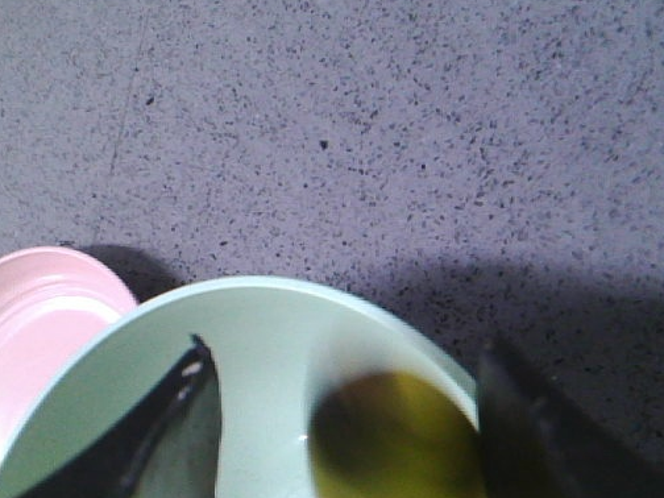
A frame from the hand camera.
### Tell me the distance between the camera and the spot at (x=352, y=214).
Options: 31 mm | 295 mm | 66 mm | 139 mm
295 mm

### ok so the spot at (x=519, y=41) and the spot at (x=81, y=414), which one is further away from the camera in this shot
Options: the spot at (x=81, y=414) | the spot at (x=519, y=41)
the spot at (x=519, y=41)

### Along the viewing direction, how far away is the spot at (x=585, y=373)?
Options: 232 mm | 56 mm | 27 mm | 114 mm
232 mm

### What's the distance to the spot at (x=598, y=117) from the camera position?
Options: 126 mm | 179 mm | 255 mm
255 mm

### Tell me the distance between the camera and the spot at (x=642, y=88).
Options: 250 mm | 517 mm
250 mm

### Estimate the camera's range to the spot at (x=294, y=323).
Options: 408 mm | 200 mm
200 mm

